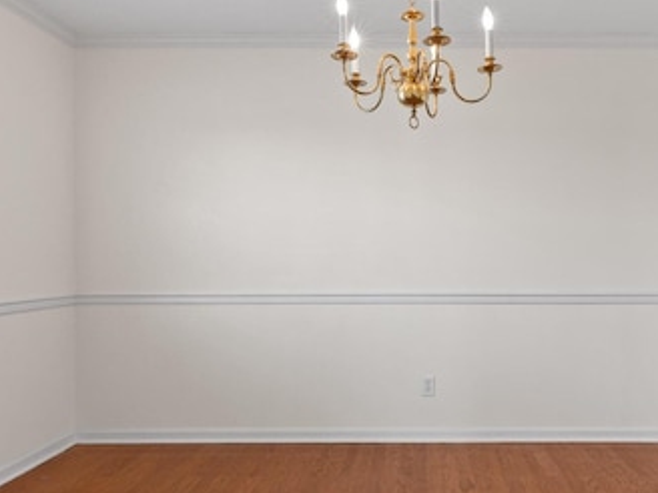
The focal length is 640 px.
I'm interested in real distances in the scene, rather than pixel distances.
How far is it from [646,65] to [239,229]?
2.71m

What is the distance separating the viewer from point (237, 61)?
13.3 ft

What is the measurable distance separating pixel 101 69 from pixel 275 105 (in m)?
1.09

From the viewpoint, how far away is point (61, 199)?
4037mm

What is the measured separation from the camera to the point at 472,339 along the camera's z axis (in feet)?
12.6

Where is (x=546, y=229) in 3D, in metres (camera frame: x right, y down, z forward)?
(1.35, -0.11, 3.80)

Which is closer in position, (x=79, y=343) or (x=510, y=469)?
(x=510, y=469)

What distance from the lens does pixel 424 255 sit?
3.90 m

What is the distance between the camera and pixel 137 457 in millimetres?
3829

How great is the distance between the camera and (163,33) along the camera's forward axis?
4.01 m

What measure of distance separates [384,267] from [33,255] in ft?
6.45

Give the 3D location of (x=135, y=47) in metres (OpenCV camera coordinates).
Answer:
(-1.16, -1.22, 4.12)

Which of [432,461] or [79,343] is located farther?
[79,343]

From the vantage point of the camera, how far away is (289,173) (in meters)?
4.00

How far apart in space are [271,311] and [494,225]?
147cm

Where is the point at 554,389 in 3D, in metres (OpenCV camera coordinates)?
(1.40, 0.88, 3.77)

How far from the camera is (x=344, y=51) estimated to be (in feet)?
6.37

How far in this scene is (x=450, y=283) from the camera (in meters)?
3.87

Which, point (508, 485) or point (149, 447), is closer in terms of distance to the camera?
point (508, 485)

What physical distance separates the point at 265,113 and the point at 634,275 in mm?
2493

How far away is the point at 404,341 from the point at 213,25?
218cm
